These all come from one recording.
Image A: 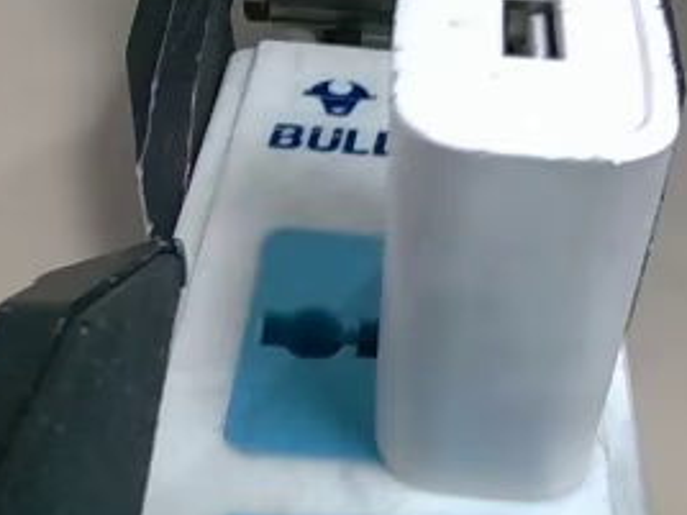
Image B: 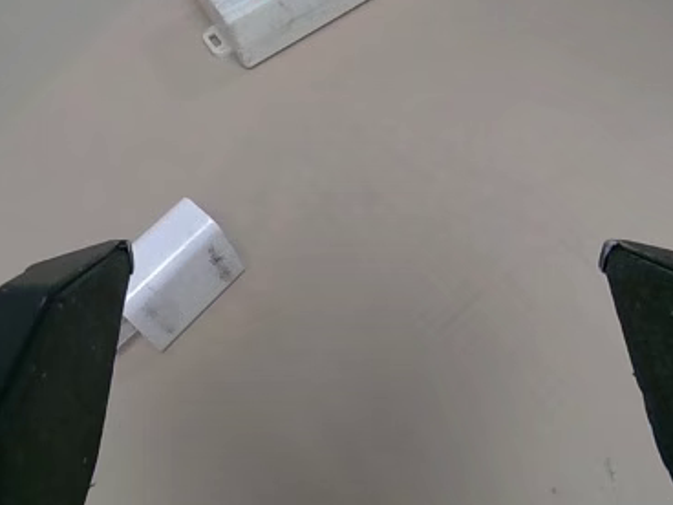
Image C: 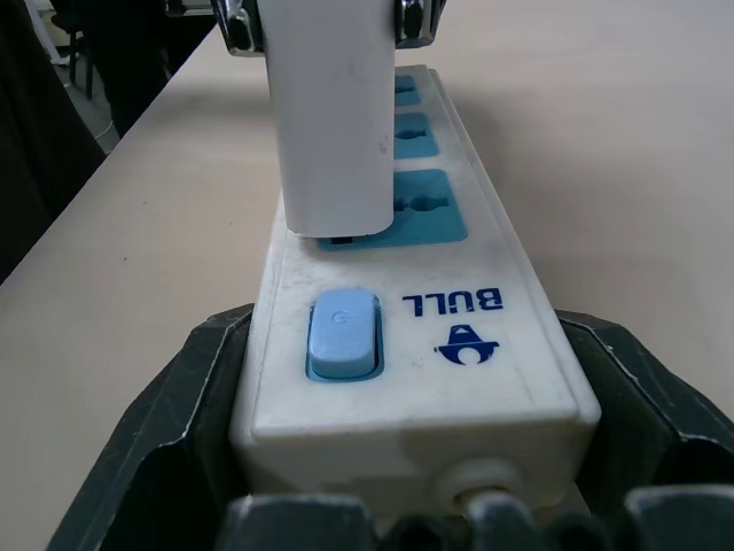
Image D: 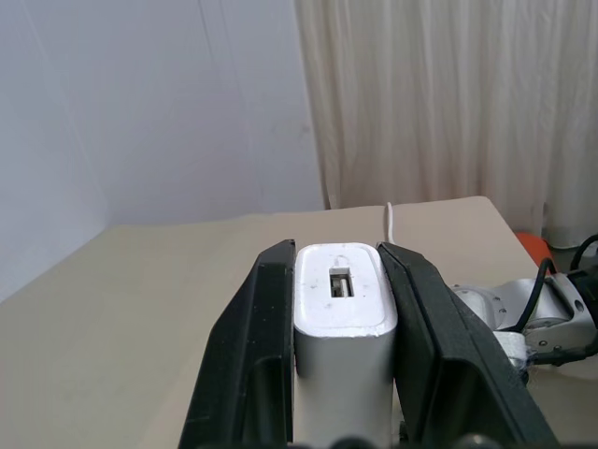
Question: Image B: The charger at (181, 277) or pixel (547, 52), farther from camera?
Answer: pixel (547, 52)

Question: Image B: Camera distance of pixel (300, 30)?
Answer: ~325 millimetres

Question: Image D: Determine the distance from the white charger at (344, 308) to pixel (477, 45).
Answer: ~1594 millimetres

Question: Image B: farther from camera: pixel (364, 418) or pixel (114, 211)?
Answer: pixel (114, 211)

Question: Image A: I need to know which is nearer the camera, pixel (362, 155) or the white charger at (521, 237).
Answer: the white charger at (521, 237)

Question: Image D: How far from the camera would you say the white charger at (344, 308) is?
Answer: ~76 millimetres

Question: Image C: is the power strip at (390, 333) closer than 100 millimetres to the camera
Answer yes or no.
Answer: yes

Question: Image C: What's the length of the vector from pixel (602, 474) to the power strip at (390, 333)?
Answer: ~38 millimetres

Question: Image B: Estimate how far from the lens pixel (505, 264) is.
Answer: ~255 millimetres

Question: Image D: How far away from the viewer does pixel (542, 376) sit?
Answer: ~300 millimetres

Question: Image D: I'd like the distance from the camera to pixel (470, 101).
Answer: ~1443 millimetres

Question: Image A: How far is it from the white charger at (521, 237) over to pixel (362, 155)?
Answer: ~66 millimetres

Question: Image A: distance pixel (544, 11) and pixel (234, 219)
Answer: ~59 millimetres

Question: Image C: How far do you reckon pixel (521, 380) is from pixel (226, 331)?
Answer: ~48 millimetres

